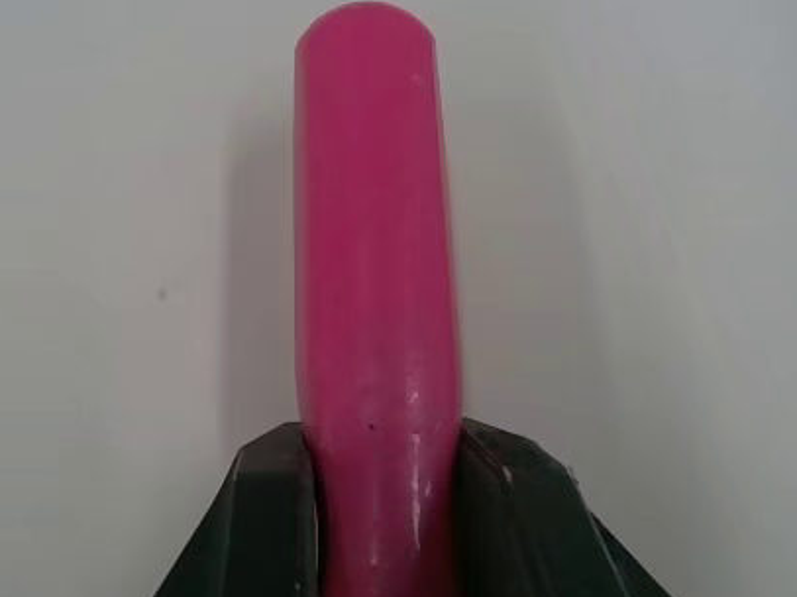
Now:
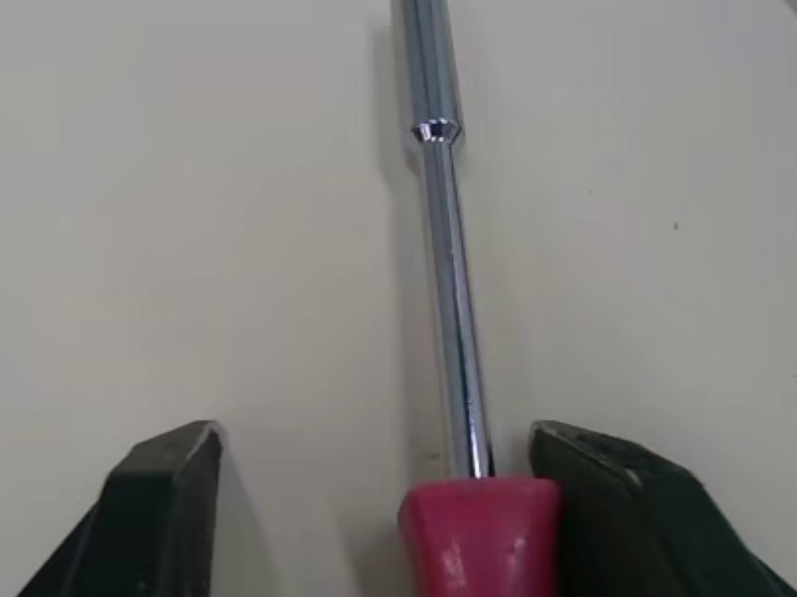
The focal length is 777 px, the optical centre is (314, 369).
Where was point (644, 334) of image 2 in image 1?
out of view
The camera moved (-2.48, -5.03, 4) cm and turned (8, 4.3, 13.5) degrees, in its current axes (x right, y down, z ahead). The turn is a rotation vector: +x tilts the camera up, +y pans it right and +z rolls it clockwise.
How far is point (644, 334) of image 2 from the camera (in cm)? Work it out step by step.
Same point in image 1: out of view, so can't triangulate
Depth: about 10.5 cm
